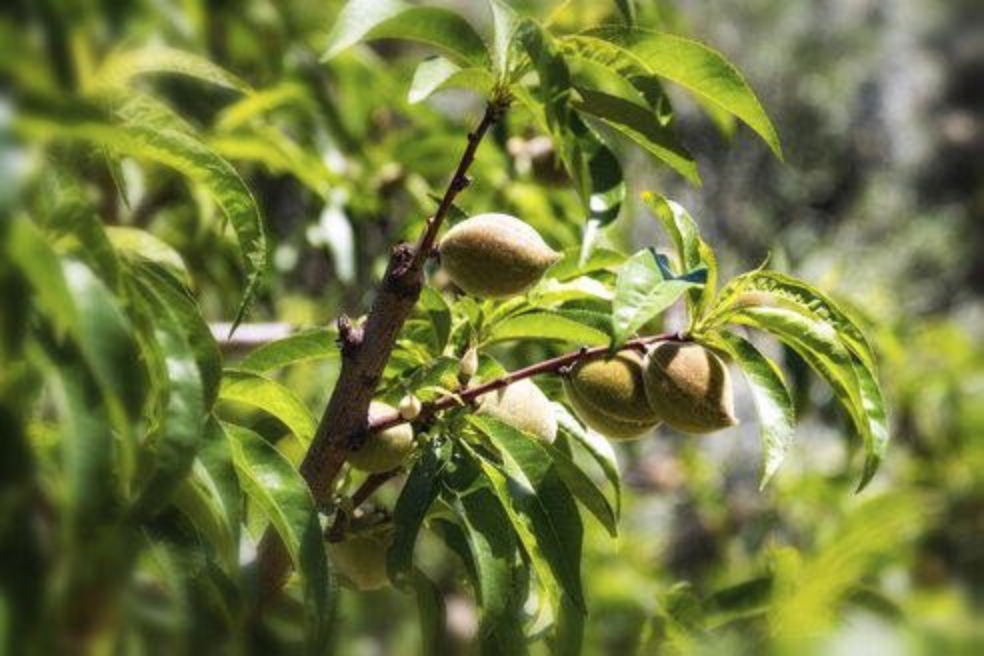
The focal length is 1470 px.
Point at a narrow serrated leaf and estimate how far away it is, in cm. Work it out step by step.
Location: (689, 71)
Endpoints: (591, 29), (781, 149)
Size in pixels = sqrt((781 - 591)^2 + (149 - 29)^2) = 225 px
Real size: about 7.7 cm
Depth = focal length * real size / size in pixels = 1470 * 7.7 / 225 = 50.3 cm
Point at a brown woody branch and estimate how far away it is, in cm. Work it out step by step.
Location: (367, 363)
Endpoints: (263, 607), (503, 95)
Size in pixels = sqrt((503 - 263)^2 + (607 - 95)^2) = 565 px
Real size: about 19.8 cm
Depth = focal length * real size / size in pixels = 1470 * 19.8 / 565 = 51.5 cm
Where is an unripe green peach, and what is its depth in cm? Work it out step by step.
Location: (495, 257)
Endpoints: (441, 251), (557, 259)
Size in pixels = sqrt((557 - 441)^2 + (259 - 251)^2) = 116 px
Real size: about 4.1 cm
Depth = focal length * real size / size in pixels = 1470 * 4.1 / 116 = 52.0 cm
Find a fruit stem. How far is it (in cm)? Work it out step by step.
Location: (515, 377)
Endpoints: (367, 429), (679, 333)
Size in pixels = sqrt((679 - 367)^2 + (429 - 333)^2) = 326 px
Real size: about 12.3 cm
Depth = focal length * real size / size in pixels = 1470 * 12.3 / 326 = 55.5 cm
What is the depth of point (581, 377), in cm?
53.5
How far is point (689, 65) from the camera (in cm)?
50.5
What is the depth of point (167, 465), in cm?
40.1
